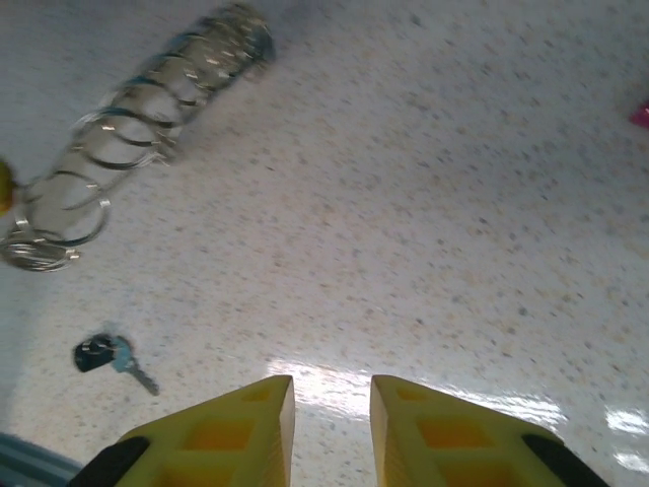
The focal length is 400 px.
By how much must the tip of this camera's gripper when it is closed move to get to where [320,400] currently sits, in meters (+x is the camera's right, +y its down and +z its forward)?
(-0.004, 0.051, 0.129)

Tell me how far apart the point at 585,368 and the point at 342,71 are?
179 millimetres

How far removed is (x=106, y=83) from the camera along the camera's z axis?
277 millimetres

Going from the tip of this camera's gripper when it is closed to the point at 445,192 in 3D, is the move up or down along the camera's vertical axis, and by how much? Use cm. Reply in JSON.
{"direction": "up", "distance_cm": 6.1}

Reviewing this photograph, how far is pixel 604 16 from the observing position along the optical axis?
15.7cm

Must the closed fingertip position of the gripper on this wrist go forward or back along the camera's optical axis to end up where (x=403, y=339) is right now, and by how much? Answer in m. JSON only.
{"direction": "forward", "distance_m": 0.107}

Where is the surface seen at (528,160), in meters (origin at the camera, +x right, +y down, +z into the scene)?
(0.088, -0.038, 0.171)

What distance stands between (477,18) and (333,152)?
0.089 metres

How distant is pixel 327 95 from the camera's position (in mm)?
208

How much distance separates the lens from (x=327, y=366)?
0.219 metres

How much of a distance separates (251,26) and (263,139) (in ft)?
0.211

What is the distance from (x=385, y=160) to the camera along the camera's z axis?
19.8cm

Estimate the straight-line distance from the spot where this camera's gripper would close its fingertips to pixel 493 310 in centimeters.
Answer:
11.6

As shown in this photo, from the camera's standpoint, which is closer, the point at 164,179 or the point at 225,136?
the point at 225,136

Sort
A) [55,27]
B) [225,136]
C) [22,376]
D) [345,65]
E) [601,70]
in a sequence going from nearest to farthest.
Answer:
1. [601,70]
2. [345,65]
3. [225,136]
4. [55,27]
5. [22,376]

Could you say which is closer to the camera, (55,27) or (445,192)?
(445,192)

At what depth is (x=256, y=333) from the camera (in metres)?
0.237

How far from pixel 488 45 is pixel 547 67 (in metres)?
0.027

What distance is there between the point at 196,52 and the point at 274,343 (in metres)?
0.183

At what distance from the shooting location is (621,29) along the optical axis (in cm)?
15.5

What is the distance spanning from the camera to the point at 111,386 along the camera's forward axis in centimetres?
29.6

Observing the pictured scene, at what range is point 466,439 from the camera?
70 mm

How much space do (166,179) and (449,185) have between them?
0.178m

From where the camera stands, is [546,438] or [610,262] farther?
[610,262]

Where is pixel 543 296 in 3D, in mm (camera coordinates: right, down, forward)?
(95, 22, 173)

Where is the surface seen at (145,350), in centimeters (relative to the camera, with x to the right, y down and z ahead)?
(-12.7, 7.2, 27.8)

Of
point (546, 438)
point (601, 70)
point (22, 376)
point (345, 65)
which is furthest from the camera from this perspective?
point (22, 376)
